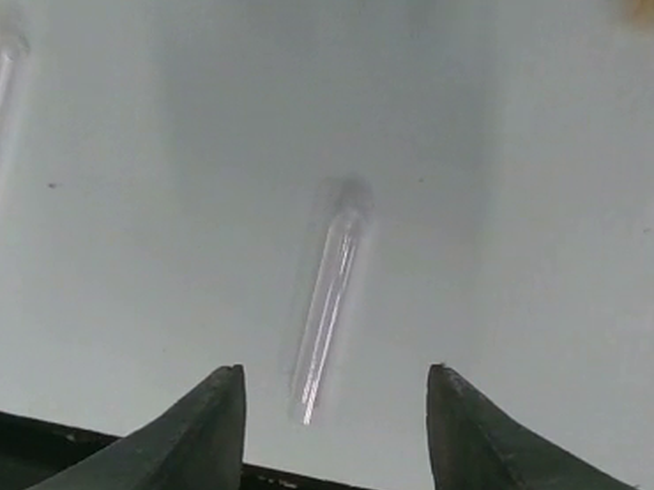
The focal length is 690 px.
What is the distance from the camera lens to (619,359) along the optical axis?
0.203 metres

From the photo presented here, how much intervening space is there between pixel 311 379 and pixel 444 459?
11.8cm

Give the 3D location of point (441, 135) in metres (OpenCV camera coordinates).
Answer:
(0.033, -0.031, 0.201)

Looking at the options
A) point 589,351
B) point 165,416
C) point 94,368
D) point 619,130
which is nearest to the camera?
point 165,416

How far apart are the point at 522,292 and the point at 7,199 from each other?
188mm

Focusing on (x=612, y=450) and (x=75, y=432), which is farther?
(x=75, y=432)

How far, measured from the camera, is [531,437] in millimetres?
101

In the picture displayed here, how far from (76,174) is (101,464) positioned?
0.569ft

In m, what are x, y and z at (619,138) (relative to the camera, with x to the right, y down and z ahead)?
(0.078, -0.028, 0.186)

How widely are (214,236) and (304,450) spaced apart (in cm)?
8.6

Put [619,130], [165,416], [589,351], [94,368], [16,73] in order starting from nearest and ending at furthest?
[165,416], [619,130], [589,351], [16,73], [94,368]

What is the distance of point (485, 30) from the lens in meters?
0.189

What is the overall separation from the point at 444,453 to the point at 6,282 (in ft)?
0.689

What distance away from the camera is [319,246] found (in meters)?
0.225

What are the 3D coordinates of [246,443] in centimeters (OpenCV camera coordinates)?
(-3.1, 7.6, 26.0)

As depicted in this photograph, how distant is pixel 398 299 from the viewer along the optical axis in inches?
8.72

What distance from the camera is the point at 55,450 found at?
0.297 meters

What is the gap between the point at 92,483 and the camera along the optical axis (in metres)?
0.084

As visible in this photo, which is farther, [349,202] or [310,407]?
[310,407]

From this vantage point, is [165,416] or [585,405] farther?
[585,405]

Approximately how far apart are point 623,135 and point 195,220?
135 millimetres

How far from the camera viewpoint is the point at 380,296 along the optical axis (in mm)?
223

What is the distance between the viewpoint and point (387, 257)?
218mm
